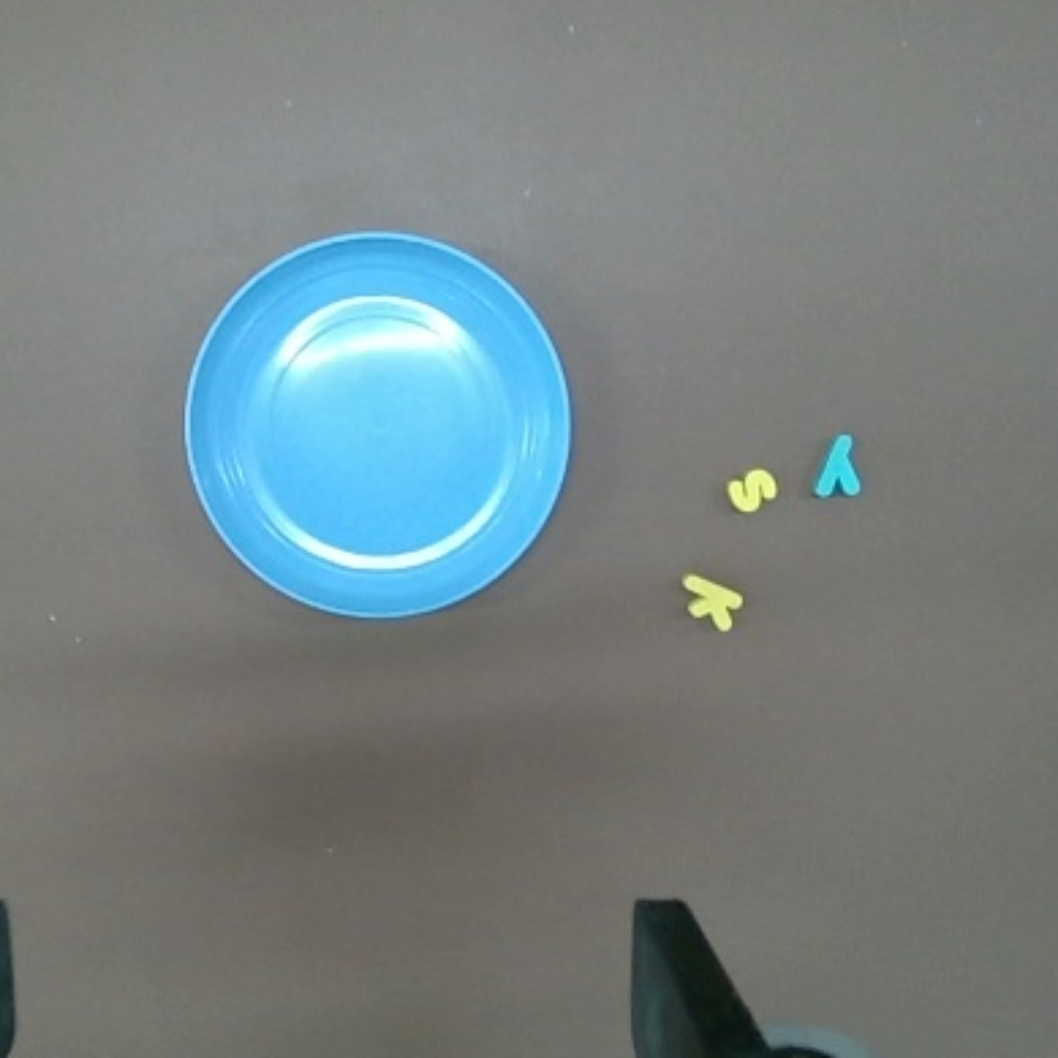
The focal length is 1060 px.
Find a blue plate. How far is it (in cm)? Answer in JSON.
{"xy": [379, 403], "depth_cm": 55.8}
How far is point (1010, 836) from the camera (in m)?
0.589
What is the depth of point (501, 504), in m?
0.560
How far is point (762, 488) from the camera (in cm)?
56.5
